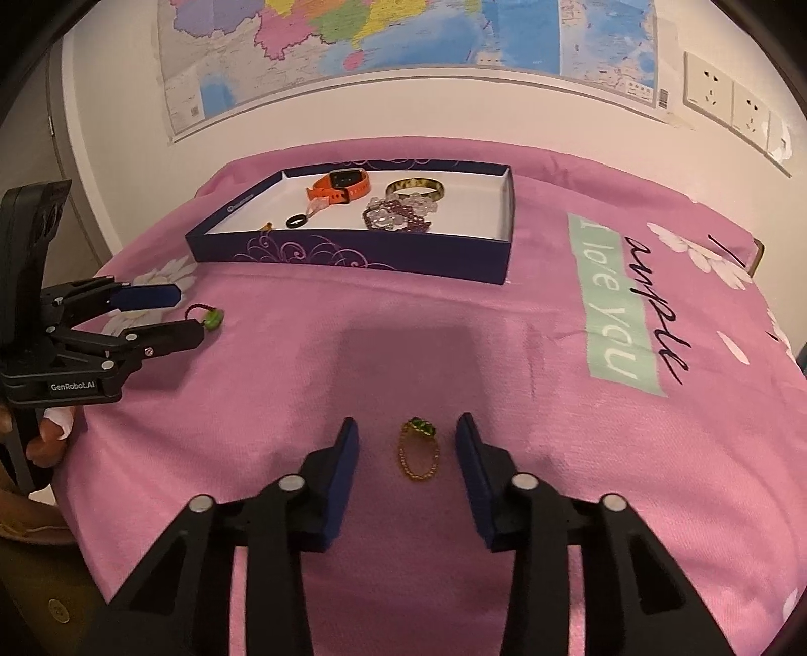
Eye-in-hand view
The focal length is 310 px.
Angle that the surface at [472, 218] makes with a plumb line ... 88°
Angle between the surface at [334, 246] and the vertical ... 2°
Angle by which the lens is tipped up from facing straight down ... 46°
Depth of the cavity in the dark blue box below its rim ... 2.8 cm
